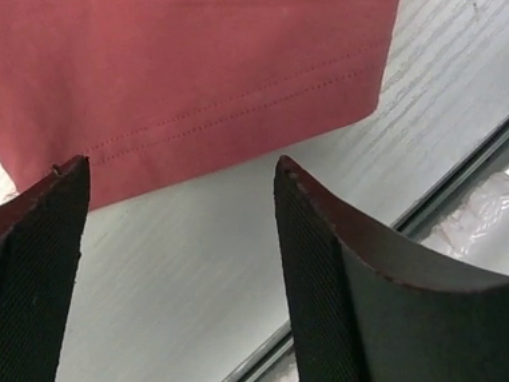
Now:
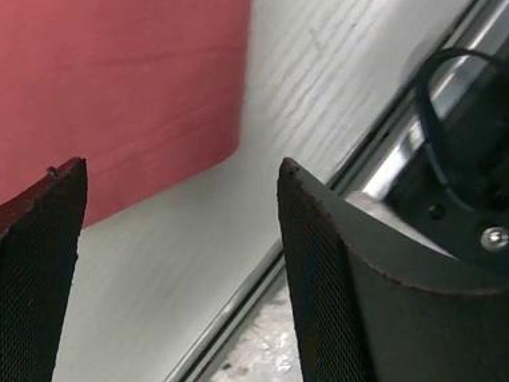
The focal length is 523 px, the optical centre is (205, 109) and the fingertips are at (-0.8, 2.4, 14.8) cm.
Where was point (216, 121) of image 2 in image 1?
[357, 75]
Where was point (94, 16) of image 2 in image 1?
out of view
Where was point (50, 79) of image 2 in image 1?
[177, 15]
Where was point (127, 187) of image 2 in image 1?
[250, 138]
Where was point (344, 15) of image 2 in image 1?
out of view
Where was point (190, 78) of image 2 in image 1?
[332, 26]
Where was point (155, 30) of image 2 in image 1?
out of view
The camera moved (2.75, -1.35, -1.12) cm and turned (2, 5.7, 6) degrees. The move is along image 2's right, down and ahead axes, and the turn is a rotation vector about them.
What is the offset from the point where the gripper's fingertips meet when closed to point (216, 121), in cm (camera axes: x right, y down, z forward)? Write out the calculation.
In image 1: (357, 75)
Lens distortion: small
With the camera's turn undone = (357, 75) rotated by (-2, -5.7, -6) degrees = (299, 81)
Shift in x = 299 - 216 = 83 px
Pixels from centre = 299 - 205 = 94 px
Depth = (focal length * move right - pixels from centre * move ahead) / shift = (523 * 2.75 - 94 * (-1.12)) / 83 = (1438.25 - (-105.28)) / 83 = 1543.53 / 83 = 18.6 cm
Right of the camera = (x - centre x) * depth / focal length = (216 - 205) * 18.6 / 523 = 0.4 cm
Down from the camera = (y - centre y) * depth / focal length = (121 - 109) * 18.6 / 523 = 0.4 cm
Offset = (right, down, depth) - fingertips = (0.4, 0.4, 18.6) - (-0.8, 2.4, 14.8) = (1.2, -2.0, 3.8) cm
Is that point where the fingertips would close? no
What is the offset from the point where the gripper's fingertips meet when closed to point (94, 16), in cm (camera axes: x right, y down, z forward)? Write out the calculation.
In image 1: out of view, so can't triangulate
Depth by eye ~ 19.3 cm
Right of the camera = (x - centre x) * depth / focal length = (94 - 205) * 19.3 / 523 = -4.1 cm
Down from the camera = (y - centre y) * depth / focal length = (16 - 109) * 19.3 / 523 = -3.4 cm
Offset = (right, down, depth) - fingertips = (-4.1, -3.4, 19.3) - (-0.8, 2.4, 14.8) = (-3.3, -5.8, 4.5) cm
Is that point where the fingertips would close? no
